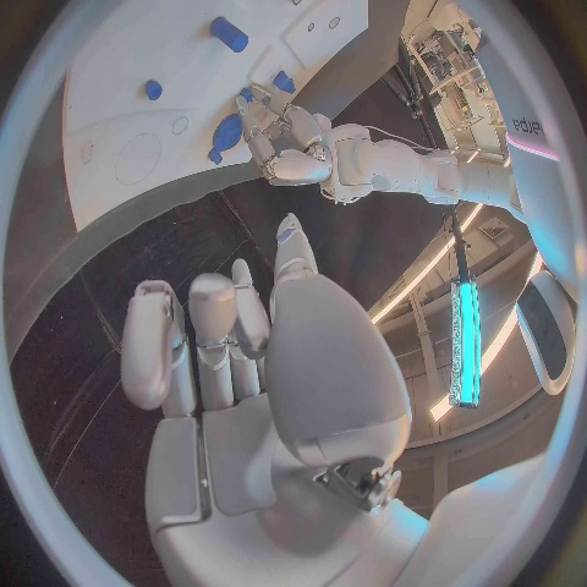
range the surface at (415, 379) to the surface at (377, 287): 187.6 centimetres
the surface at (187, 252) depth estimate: 64.6 centimetres
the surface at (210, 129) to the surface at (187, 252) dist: 55.4 centimetres
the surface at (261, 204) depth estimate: 83.3 centimetres
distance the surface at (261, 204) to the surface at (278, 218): 11.0 centimetres
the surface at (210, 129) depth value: 19.6 centimetres
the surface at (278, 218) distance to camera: 86.7 centimetres
